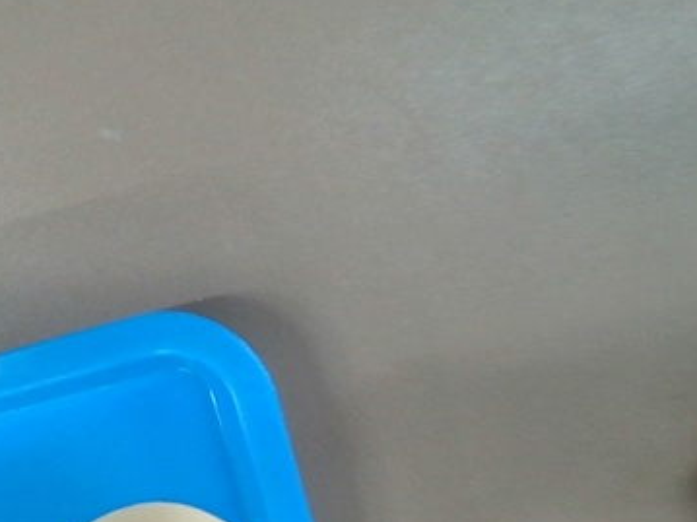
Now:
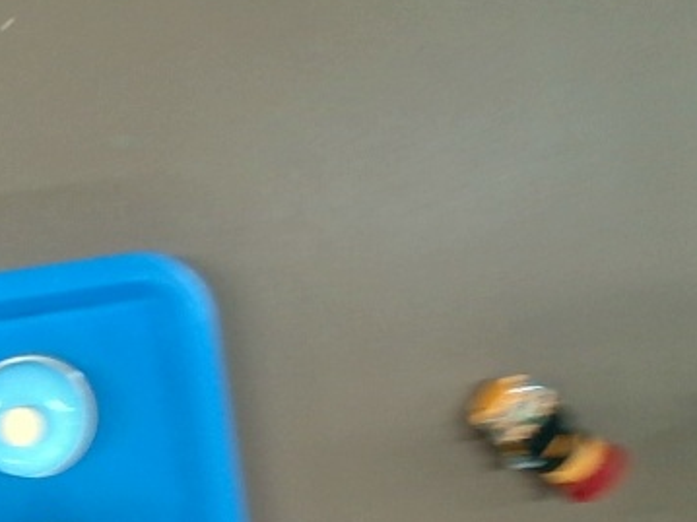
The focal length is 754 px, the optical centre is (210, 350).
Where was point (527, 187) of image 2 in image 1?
out of view
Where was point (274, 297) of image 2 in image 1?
[374, 336]
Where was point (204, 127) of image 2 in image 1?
[237, 87]
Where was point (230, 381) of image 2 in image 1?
[318, 463]
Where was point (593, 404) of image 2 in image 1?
out of view
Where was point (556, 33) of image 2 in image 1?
out of view
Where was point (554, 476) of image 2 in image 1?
out of view
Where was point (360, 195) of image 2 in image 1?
[499, 159]
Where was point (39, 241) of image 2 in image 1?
[21, 293]
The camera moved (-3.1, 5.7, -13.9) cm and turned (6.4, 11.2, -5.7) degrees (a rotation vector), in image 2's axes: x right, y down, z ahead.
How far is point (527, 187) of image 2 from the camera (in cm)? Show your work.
Match in image 1: out of view, so can't triangulate
Depth by eye ~ 42.1 cm
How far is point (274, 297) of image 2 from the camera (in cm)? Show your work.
Match in image 1: (374, 336)
Lens distortion: small
With the camera's turn undone = (374, 336) rotated by (-6.4, -11.2, 5.7) degrees = (221, 429)
Shift in y = 429 - 297 = 132 px
Pixels from centre = 429 - 350 = 79 px
Depth = (focal length * move down - pixels from centre * move ahead) / shift = (754 * 5.7 - 79 * (-13.9)) / 132 = (4297.8 - (-1098.1)) / 132 = 5395.9 / 132 = 40.9 cm
